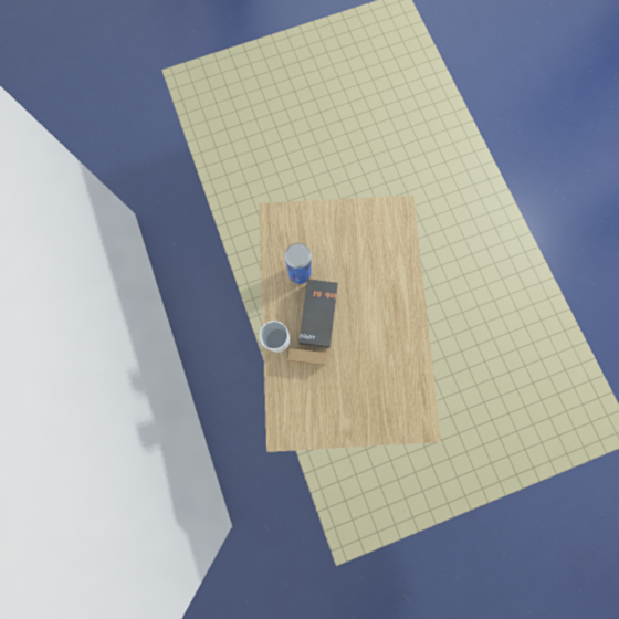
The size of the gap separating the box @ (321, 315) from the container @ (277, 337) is 0.021 metres.
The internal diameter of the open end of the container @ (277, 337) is 0.055 metres.
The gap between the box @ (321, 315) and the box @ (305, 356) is 0.013 metres.
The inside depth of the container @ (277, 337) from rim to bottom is 0.095 metres.
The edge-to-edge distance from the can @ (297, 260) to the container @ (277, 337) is 0.109 metres.
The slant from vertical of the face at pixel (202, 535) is 0 deg.
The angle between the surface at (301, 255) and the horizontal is 1 deg.
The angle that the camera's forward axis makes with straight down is 11 deg.
